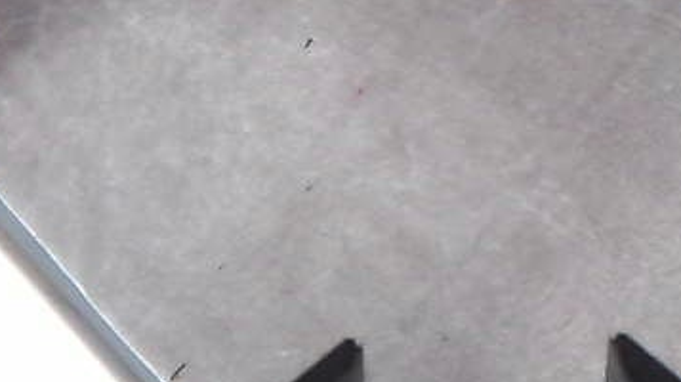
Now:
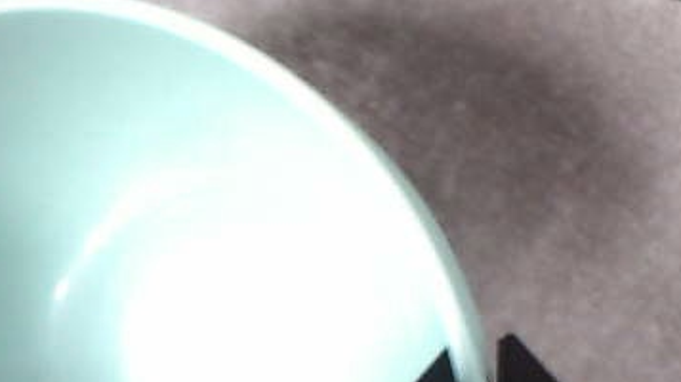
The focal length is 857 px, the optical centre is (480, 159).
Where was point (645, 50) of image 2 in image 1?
out of view
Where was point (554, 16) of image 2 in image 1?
[672, 102]
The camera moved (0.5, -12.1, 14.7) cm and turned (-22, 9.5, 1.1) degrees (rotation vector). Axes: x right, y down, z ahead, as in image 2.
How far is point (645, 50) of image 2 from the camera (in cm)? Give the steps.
In image 1: out of view, so can't triangulate
Depth by eye ≈ 15.6 cm
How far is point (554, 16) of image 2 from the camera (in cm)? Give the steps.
In image 1: (672, 102)
Lens distortion: small
With the camera's turn undone = (672, 102) rotated by (22, -9.5, -1.1) degrees = (533, -253)
Parallax in y = -253 - 16 = -269 px
Pixels from centre = -253 - 159 = -412 px
Depth = (focal length * move down - pixels from centre * move ahead) / parallax = (857 * (-12.1) - (-412) * 14.7) / (-269) = (-10369.7 - (-6056.4)) / (-269) = -4313.3 / (-269) = 16.0 cm
